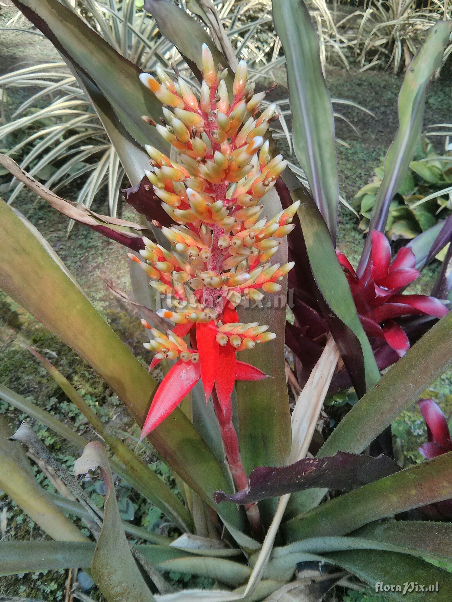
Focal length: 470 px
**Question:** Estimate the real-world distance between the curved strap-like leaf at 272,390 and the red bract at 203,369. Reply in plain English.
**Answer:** Best guess: 17.4 cm.

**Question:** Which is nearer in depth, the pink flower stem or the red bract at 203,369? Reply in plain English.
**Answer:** Looks like the red bract.

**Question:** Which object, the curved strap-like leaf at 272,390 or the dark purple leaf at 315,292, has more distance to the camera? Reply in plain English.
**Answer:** The dark purple leaf is farther.

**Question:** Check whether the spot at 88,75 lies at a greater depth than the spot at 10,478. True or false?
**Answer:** true

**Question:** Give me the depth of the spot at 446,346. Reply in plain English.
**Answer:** Roughly 48.1 cm.

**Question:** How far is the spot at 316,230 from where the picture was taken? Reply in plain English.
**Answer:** I'd say 59.1 cm.

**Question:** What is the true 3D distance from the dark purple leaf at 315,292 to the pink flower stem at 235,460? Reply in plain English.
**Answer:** Just about 26.2 cm.

